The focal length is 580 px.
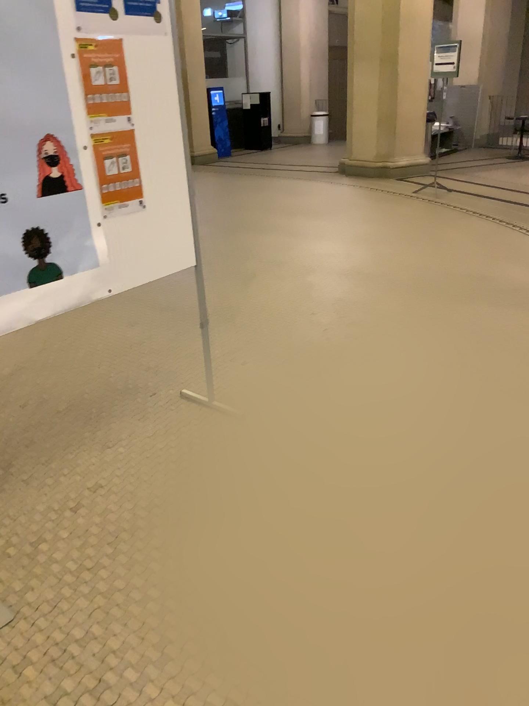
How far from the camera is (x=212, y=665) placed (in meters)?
1.61

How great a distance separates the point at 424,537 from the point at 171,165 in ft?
5.64

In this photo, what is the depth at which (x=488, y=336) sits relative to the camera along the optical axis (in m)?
3.55

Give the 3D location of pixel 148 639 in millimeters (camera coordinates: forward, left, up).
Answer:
(1690, 331, -851)

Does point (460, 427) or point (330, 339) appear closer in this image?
point (460, 427)

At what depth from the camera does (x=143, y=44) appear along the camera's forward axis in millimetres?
2133

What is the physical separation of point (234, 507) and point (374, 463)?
63 centimetres

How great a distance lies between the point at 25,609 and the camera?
5.94 feet

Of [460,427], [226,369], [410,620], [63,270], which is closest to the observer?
[410,620]

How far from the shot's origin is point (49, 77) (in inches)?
74.1

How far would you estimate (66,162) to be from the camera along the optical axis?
1.99 meters

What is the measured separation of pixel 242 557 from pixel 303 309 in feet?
7.73

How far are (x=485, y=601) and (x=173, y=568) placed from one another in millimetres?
984

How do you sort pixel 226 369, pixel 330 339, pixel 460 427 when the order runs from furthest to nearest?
1. pixel 330 339
2. pixel 226 369
3. pixel 460 427

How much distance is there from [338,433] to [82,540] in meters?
1.18

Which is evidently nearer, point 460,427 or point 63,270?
point 63,270

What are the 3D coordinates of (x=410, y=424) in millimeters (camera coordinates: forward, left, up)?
(2695, -679, -366)

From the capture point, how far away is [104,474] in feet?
7.98

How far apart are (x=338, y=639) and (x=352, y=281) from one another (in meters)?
3.23

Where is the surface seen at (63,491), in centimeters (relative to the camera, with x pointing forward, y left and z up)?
(234, 80, -58)

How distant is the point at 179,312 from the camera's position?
4.20 m

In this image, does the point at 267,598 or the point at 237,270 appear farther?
the point at 237,270

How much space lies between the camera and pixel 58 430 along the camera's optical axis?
9.10 ft
